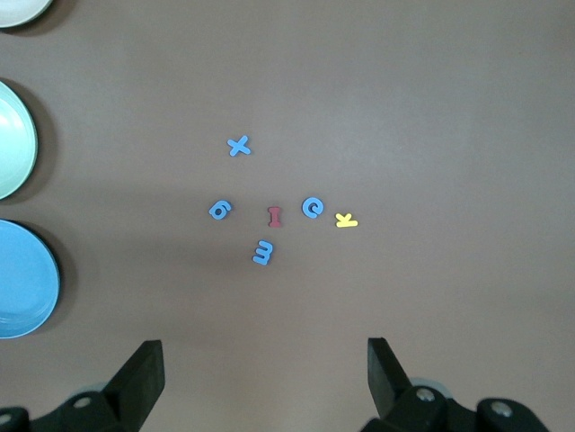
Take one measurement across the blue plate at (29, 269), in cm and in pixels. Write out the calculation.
True size ~ 16.3 cm
Edges: (29, 231), (29, 332)
Size in pixels = 332 - 231 = 101 px
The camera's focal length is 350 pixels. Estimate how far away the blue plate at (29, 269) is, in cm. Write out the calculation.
Depth = focal length * true size / size in pixels = 350 * 16.3 / 101 = 56.5 cm
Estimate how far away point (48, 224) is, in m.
0.559
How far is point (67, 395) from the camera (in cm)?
60.2
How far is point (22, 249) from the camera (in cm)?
55.7
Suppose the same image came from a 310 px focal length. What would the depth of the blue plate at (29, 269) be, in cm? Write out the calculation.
Depth = focal length * true size / size in pixels = 310 * 16.3 / 101 = 50.0 cm
